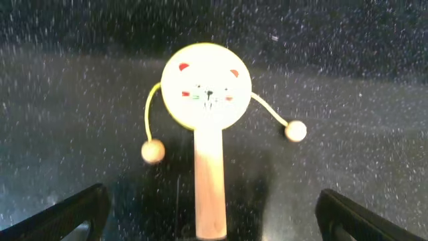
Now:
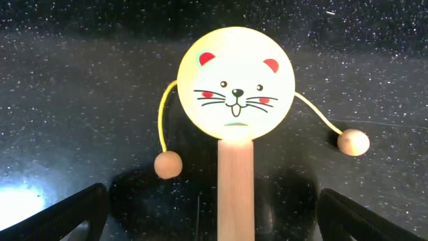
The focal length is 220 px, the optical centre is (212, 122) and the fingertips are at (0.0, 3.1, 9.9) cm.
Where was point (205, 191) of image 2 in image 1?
[183, 174]
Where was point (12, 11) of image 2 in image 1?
[14, 23]
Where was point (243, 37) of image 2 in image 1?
[211, 51]
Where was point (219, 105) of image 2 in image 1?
[194, 102]
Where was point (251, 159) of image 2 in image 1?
[221, 145]
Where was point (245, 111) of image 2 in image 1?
[214, 107]
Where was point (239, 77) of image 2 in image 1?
[210, 81]
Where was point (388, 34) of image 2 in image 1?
[315, 55]
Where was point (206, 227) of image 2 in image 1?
[185, 205]
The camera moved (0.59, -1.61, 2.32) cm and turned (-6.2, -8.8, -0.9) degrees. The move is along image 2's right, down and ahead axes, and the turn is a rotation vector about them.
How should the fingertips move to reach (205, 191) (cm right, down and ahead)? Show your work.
In image 1: (183, 174)
Lens distortion: small
With the camera's turn undone = (183, 174) rotated by (6.2, 8.8, 0.9) degrees = (217, 149)
Shift in y = 149 - 191 = -42 px
Pixels from centre = 149 - 122 = 27 px
Depth = (focal length * move down - pixels from centre * move ahead) / shift = (220 * (-1.61) - 27 * 2.32) / (-42) = (-354.2 - 62.64) / (-42) = -416.84 / (-42) = 9.9 cm
Right of the camera = (x - centre x) * depth / focal length = (205 - 212) * 9.9 / 220 = -0.3 cm
Down from the camera = (y - centre y) * depth / focal length = (191 - 122) * 9.9 / 220 = 3.1 cm
From the fingertips = (right, down, depth) - fingertips = (-0.3, 3.1, 9.9) - (0.0, 3.1, 9.9) = (-0.3, 0.0, 0.0) cm
Would the fingertips close on that exact spot? yes
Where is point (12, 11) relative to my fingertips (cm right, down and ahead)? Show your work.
In image 1: (14, 23)
Lens distortion: small
With the camera's turn undone = (14, 23) rotated by (6.2, 8.8, 0.9) degrees = (61, 4)
Shift in x = 61 - 12 = 49 px
Pixels from centre = 61 - 212 = -151 px
Depth = (focal length * move right - pixels from centre * move ahead) / shift = (220 * 0.59 - (-151) * 2.32) / 49 = (129.8 - (-350.32)) / 49 = 480.12 / 49 = 9.8 cm
Right of the camera = (x - centre x) * depth / focal length = (12 - 212) * 9.8 / 220 = -8.9 cm
Down from the camera = (y - centre y) * depth / focal length = (11 - 122) * 9.8 / 220 = -4.9 cm
From the fingertips = (right, down, depth) - fingertips = (-8.9, -4.9, 9.8) - (0.0, 3.1, 9.9) = (-8.9, -8.0, -0.1) cm
Would the fingertips close on that exact spot? no
